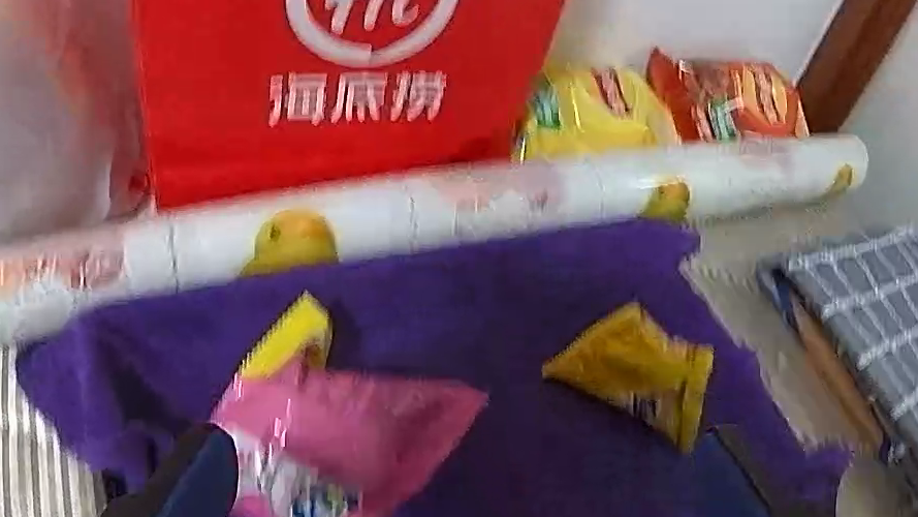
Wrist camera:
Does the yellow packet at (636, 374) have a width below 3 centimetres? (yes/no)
No.
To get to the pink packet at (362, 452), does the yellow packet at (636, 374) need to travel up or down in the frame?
Down.
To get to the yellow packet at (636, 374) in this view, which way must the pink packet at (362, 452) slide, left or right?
Right.
